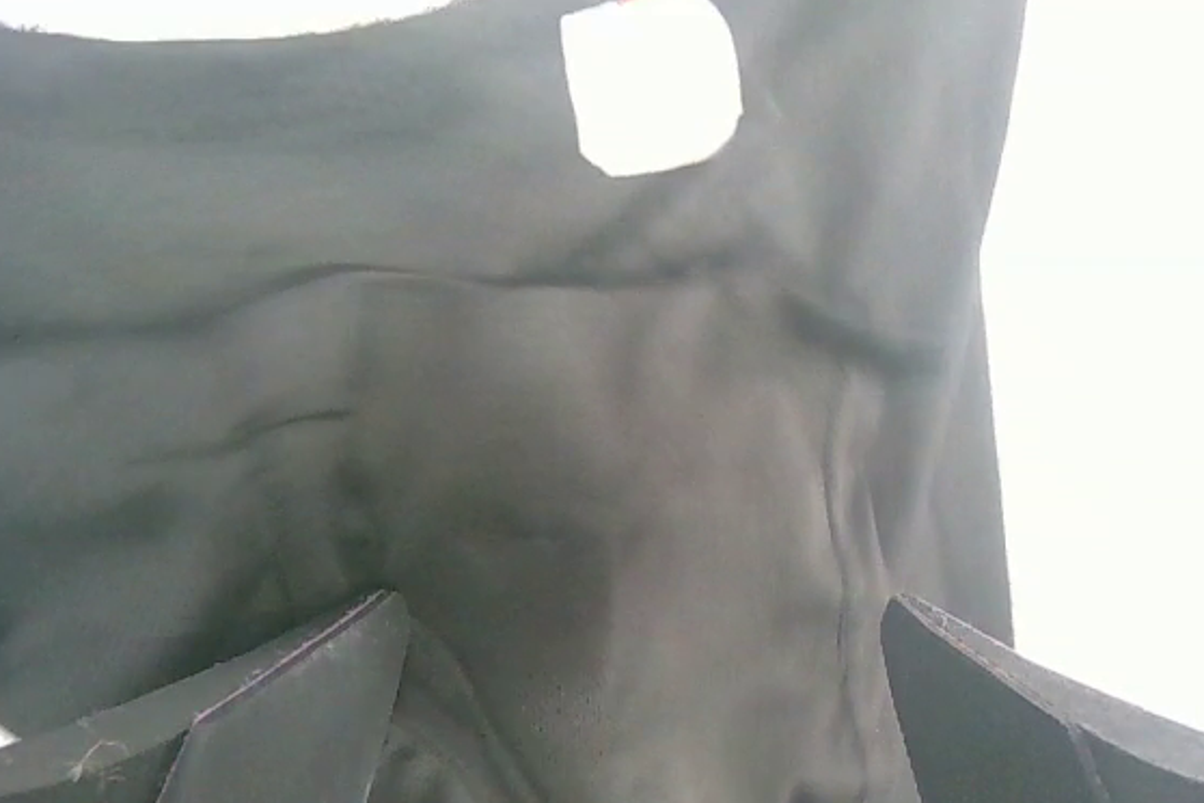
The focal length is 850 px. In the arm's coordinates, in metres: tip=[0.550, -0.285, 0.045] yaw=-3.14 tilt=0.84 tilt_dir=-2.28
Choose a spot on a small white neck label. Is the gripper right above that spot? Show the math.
Small white neck label: pixel (652, 72)
Spot straight below the gripper: (575, 575)
Gap right in the picture ≈ 0.018 m
Gap up in the picture ≈ 0.092 m
Picture right, in the arm's axes = (cos(yaw), sin(yaw)) = (cos(-3.14), sin(-3.14)) = (-1.000, -0.002)
Picture up, in the arm's axes = (-sin(yaw), cos(yaw)) = (0.002, -1.000)
Move = gap right * picture right + gap up * picture up = 0.018 * (-1.000, -0.002) + 0.092 * (0.002, -1.000) = (-0.018, -0.092) m
Goal = tip + move = (0.550, -0.285) + (-0.018, -0.092) = (0.532, -0.377) m
Distance to move = sqrt((-0.018)^2 + (-0.092)^2) = 0.094 m
Lined up (within 0.02 m)? 0.094 >= 0.02, so no
